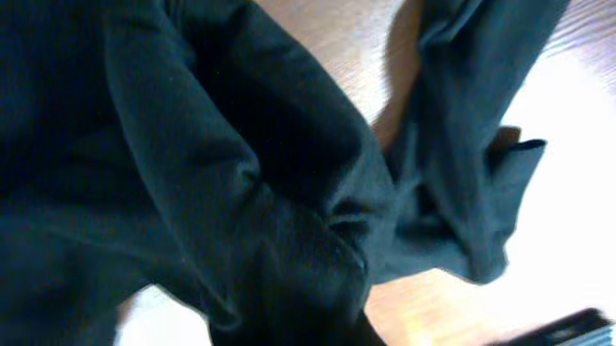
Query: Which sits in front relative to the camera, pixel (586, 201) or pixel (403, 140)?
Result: pixel (403, 140)
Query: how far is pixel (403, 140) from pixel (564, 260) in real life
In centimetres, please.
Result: approximately 23.8 centimeters
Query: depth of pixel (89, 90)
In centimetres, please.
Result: approximately 17.6 centimeters
